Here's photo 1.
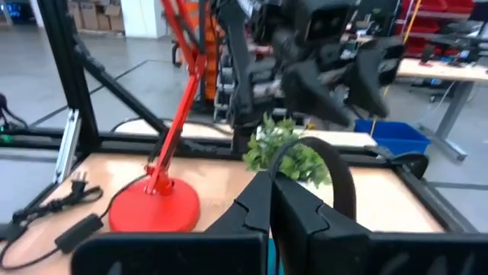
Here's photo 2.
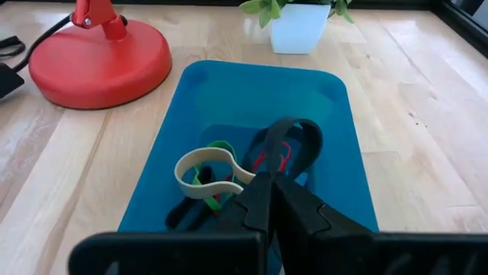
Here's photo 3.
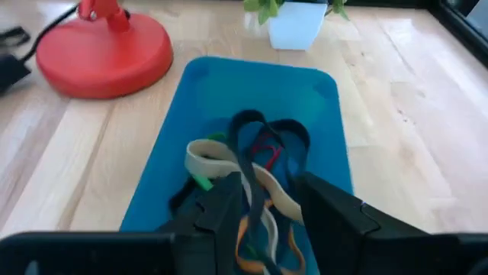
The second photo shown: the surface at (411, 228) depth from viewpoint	0.19 metres
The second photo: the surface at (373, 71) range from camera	0.32 metres
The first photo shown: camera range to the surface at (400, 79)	4.29 metres
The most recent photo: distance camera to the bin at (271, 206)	0.18 metres
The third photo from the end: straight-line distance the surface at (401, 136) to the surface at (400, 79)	2.43 metres
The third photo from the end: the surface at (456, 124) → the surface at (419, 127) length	0.73 metres
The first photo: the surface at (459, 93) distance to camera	2.36 metres
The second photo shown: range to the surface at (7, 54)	0.30 metres
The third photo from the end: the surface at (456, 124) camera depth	3.05 metres
